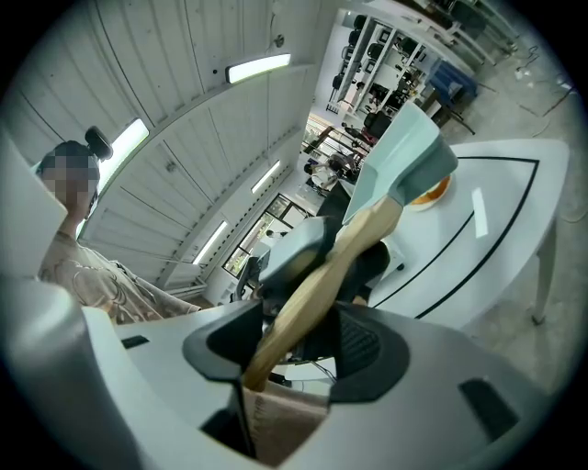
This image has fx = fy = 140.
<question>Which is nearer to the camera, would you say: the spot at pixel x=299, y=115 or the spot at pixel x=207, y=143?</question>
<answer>The spot at pixel x=207, y=143.</answer>
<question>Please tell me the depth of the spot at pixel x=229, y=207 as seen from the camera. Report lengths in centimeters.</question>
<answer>333 cm.</answer>
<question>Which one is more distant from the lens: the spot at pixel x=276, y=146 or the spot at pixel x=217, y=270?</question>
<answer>The spot at pixel x=217, y=270.</answer>
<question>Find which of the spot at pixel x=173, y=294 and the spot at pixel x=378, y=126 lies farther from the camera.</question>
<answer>The spot at pixel x=173, y=294.</answer>
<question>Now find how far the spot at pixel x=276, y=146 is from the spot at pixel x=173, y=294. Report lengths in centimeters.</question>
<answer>430 cm.</answer>
